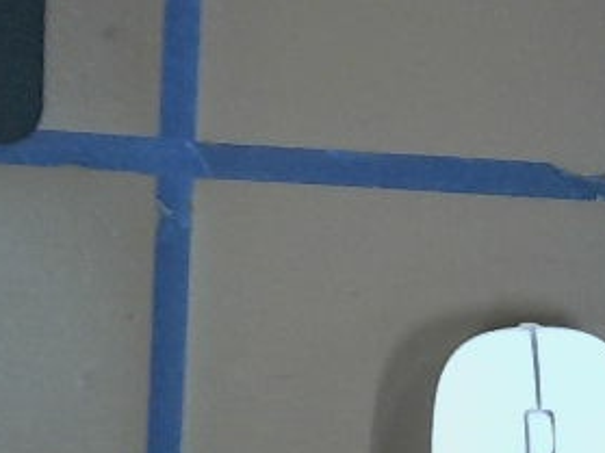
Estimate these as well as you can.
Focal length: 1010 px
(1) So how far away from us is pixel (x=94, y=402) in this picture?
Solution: about 292 mm
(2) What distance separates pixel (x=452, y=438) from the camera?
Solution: about 267 mm
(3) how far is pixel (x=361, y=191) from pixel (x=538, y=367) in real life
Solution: about 67 mm
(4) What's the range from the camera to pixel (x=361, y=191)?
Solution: about 276 mm
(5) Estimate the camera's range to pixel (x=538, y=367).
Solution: about 266 mm
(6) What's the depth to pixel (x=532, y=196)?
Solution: about 274 mm
